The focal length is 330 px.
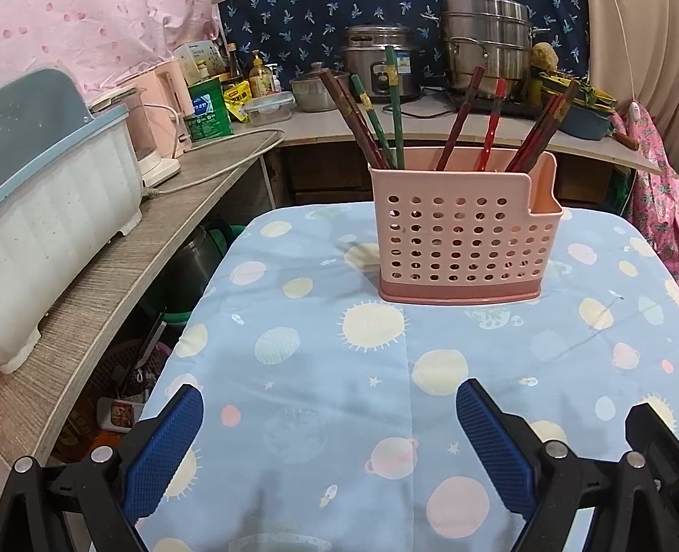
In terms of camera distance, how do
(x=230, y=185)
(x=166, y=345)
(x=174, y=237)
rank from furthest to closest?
(x=166, y=345) → (x=230, y=185) → (x=174, y=237)

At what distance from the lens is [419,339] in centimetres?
29.7

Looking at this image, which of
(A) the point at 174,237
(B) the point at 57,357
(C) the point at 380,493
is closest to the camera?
(C) the point at 380,493

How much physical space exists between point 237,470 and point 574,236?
50.7 cm

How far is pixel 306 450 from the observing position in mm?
228

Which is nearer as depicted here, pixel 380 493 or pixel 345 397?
pixel 380 493

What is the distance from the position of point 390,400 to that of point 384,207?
164mm

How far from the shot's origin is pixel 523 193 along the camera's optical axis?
23.7 centimetres

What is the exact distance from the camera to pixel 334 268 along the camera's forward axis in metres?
0.39

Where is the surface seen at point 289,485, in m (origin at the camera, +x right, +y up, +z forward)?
(-0.036, -0.158, 0.206)

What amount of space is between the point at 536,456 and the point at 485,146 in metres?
0.28

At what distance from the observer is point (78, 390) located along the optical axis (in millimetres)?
224

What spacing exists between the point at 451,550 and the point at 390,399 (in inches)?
5.39

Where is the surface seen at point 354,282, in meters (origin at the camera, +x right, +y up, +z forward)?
(0.017, -0.007, 0.368)

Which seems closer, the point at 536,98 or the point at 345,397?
the point at 345,397

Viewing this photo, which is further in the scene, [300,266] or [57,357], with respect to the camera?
[300,266]

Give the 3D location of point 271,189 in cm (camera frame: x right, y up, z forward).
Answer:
(-18.7, 24.2, 87.3)

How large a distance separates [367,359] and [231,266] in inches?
9.27

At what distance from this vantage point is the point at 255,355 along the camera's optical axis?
0.30 meters

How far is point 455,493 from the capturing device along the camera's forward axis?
0.606ft

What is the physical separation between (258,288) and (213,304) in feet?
0.19

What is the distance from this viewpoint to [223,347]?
31.7 cm

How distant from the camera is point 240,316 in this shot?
13.72 inches
